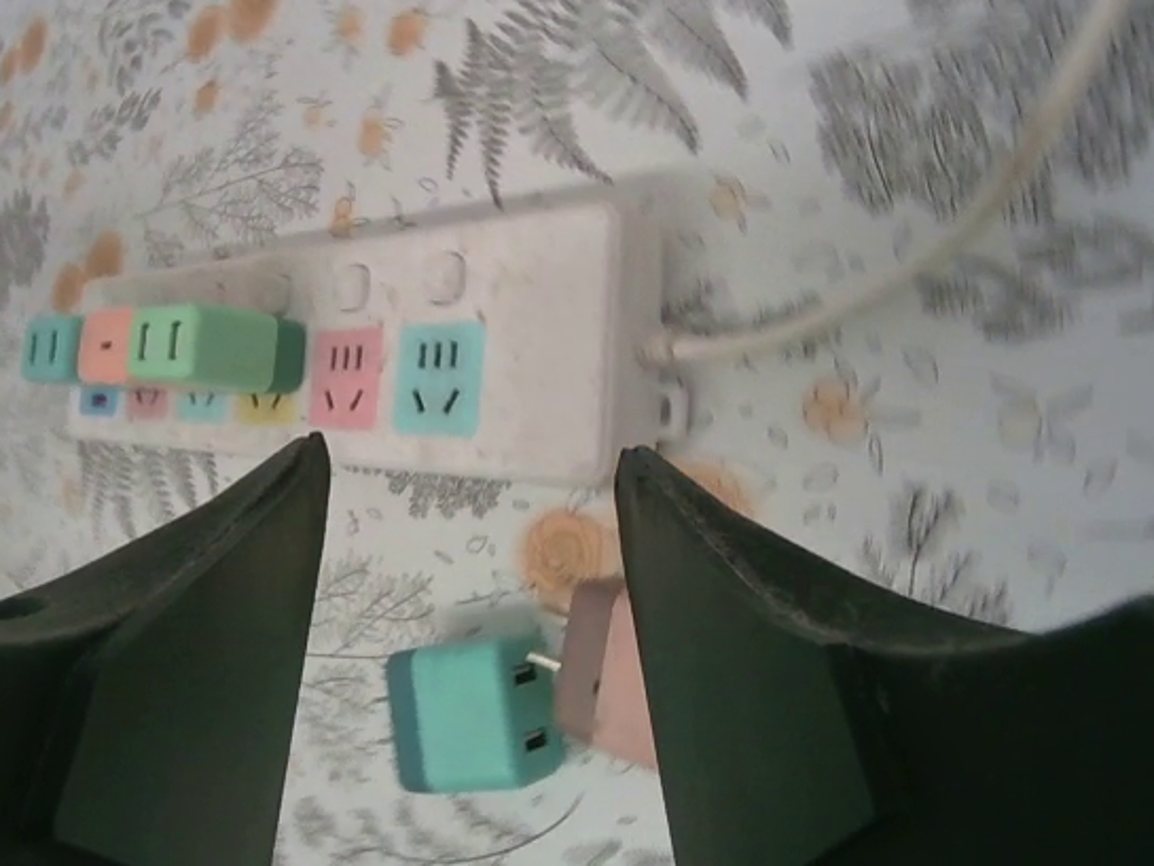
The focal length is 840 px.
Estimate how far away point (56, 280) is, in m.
0.498
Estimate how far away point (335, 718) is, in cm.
30.5
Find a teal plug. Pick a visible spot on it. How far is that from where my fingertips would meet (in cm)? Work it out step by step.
Where the fingertips would meet: pixel (470, 461), depth ≈ 14.9 cm
Teal plug: pixel (473, 729), depth ≈ 23.4 cm
Forward = object depth - fingertip depth = 23.4 - 14.9 = 8.5 cm
Right of the fingertips ≈ 0.0 cm
Down from the fingertips ≈ 8.7 cm
Straight-line distance = √(forward² + right² + down²) = √(8.5² + 0.0² + 8.7²) = 12.2 cm
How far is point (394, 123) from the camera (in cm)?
32.7
